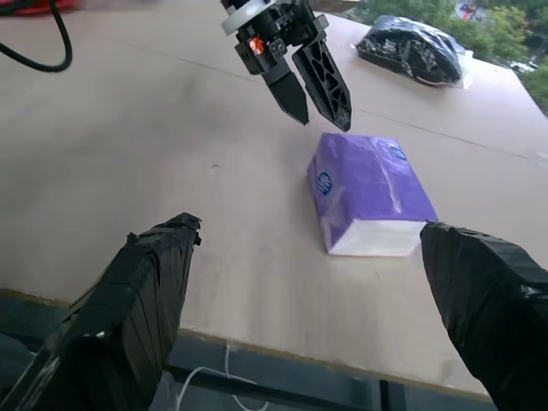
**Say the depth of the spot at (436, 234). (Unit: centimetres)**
9.2

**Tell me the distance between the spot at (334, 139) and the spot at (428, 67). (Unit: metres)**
0.329

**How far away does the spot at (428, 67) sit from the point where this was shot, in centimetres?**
50.8

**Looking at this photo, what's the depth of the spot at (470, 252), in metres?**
0.076

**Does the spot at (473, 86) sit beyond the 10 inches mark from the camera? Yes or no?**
yes

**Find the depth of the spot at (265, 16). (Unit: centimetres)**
22.2

